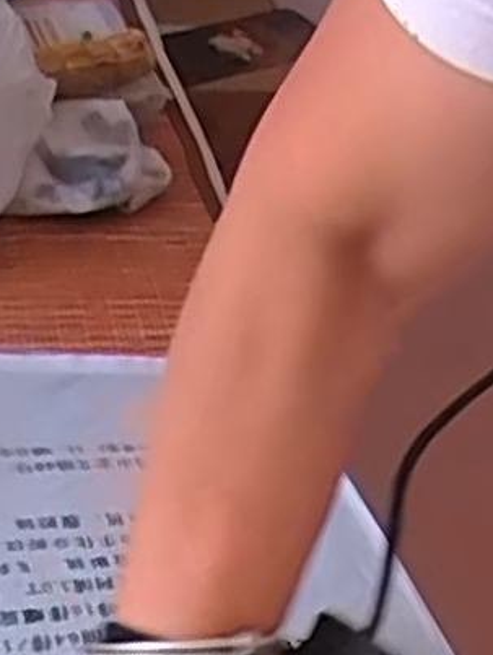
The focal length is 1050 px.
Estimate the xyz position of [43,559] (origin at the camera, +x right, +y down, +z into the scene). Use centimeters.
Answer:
(-9.8, 11.3, 50.0)

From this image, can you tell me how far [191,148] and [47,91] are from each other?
0.137 meters

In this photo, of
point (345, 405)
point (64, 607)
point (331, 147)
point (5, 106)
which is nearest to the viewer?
point (331, 147)

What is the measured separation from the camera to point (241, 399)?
0.335m

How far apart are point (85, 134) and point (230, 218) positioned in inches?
19.05

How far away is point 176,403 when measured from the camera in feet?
1.153

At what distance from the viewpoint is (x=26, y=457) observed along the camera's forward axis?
0.570 m

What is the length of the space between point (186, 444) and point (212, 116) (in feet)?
4.116

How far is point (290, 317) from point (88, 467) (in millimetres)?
276

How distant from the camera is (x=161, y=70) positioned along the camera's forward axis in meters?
0.905

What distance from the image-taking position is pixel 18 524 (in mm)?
520

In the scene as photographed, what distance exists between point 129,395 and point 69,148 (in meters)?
0.236

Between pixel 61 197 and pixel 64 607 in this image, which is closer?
pixel 64 607

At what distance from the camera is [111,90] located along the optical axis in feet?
2.764

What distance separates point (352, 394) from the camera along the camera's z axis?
352 mm

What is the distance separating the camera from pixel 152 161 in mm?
799

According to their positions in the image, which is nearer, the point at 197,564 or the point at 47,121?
the point at 197,564

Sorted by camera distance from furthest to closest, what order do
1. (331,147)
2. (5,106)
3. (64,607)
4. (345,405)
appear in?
1. (5,106)
2. (64,607)
3. (345,405)
4. (331,147)

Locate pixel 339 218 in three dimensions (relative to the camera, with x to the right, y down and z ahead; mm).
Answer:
(28, -33, 325)

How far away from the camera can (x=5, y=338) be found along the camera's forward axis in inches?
25.78

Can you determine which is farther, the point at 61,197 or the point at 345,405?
the point at 61,197

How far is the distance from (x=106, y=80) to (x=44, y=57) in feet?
0.197

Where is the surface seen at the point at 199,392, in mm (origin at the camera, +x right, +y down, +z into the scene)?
(-16, 21, 345)
